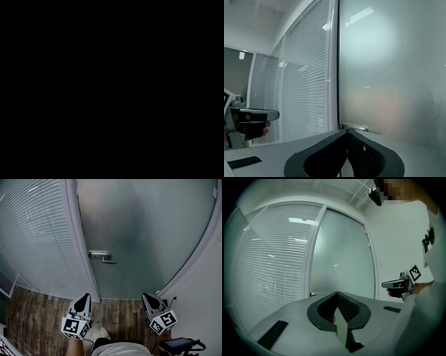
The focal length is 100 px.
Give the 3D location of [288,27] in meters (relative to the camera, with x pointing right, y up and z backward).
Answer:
(-0.736, 0.931, -1.308)

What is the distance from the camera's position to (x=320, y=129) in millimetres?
627

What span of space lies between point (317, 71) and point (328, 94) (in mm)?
209

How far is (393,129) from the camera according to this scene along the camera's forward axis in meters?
0.346

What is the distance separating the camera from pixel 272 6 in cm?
194.8

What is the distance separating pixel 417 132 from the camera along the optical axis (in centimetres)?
28.0

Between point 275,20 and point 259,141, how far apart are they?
3.004 metres

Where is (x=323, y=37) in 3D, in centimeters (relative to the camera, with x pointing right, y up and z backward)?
(-8.6, 37.4, -66.5)

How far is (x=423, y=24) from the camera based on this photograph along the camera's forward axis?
26.0 centimetres

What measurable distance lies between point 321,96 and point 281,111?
2.813 feet

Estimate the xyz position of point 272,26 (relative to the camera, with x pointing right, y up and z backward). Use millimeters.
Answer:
(-1700, 1600, -2131)

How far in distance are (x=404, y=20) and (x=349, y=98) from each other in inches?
18.42

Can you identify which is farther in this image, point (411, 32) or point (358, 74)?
point (358, 74)

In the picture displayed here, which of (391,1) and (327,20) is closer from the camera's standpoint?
(391,1)

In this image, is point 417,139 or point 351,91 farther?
point 351,91

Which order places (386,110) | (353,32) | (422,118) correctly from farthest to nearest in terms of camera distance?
(353,32)
(386,110)
(422,118)

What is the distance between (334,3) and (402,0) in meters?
0.520

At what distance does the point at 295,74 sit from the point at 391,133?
92.1cm

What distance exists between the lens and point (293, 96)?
93.6 cm

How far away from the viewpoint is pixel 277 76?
1.405 meters

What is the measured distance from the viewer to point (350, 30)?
0.535 meters

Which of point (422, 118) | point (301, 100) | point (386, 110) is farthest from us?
point (301, 100)

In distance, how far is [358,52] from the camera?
48.4 cm
